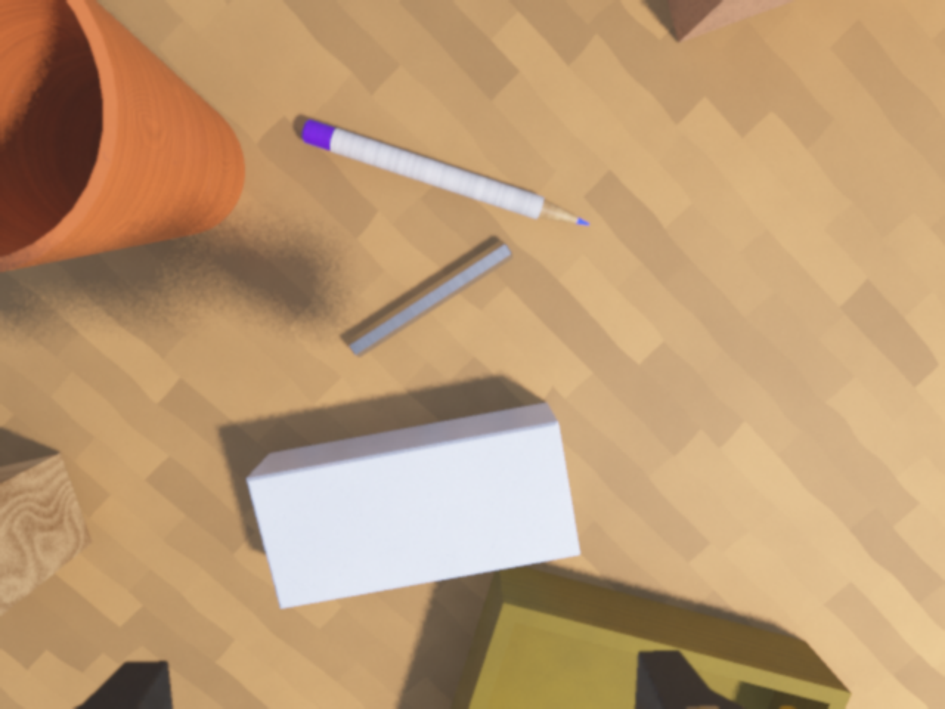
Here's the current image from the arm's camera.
> How far do I need to slide sideways to line up with the cup?
A: left by 0.13 meters
B: right by 0.13 meters
A
> Compute the displacement from the fingertips to the driver bit in the end-effector frame.
A: right by 0.00 meters; up by 0.07 meters; forward by 0.14 meters
B: right by 0.00 meters; down by 0.07 meters; forward by 0.14 meters
A
> For alignment with the cup, how much vertical motion in the tool frame does the gripper need?
A: down by 0.13 meters
B: up by 0.13 meters
B
> Next target the pen: what gripper-frame move gets the fingertips there?
A: right by 0.00 meters; down by 0.11 meters; forward by 0.14 meters
B: right by 0.00 meters; up by 0.11 meters; forward by 0.14 meters
B
> How much farther forward along the tool axis is the block at (414, 505) than the fingertips?
A: 0.05 meters
B: 0.11 meters
B
> Before grasping point (514, 37), should you move the gripper right?
A: No
B: Yes
B
> How much should the hand move in the plane at right angles to the fingers to point right at point (795, 372)?
A: left by 0.16 meters; down by 0.03 meters
B: left by 0.16 meters; up by 0.03 meters
C: right by 0.16 meters; up by 0.03 meters
D: right by 0.16 meters; down by 0.03 meters
C
